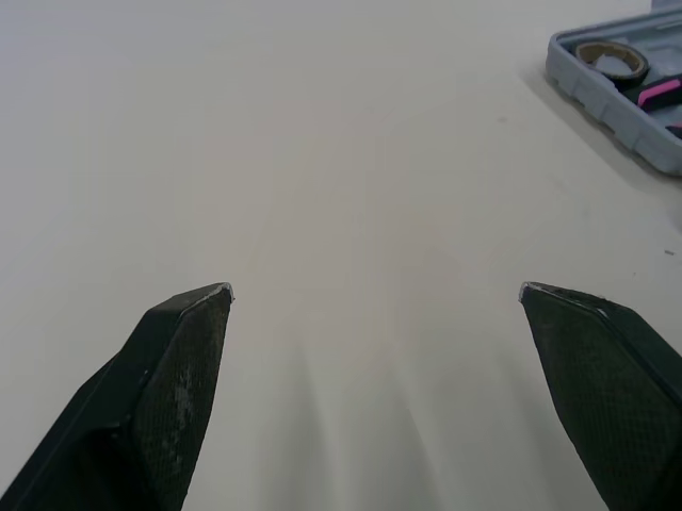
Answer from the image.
<question>Distance from camera to the spot at x=160, y=383: does it exceed 3 cm?</question>
<answer>yes</answer>
<question>Give the 3D distance separating the spot at x=567, y=35 and the spot at x=531, y=101. Use a full sentence.</question>
<answer>The actual distance between the spot at x=567, y=35 and the spot at x=531, y=101 is close to 4.7 cm.</answer>
<question>Estimate the camera's range to the spot at x=567, y=35. Use a full sentence.</question>
<answer>From the lens, the spot at x=567, y=35 is about 25.8 cm away.</answer>
<question>Determine whether the spot at x=605, y=68 is positioned at a distance of less than 59 cm from the camera.</question>
<answer>yes</answer>
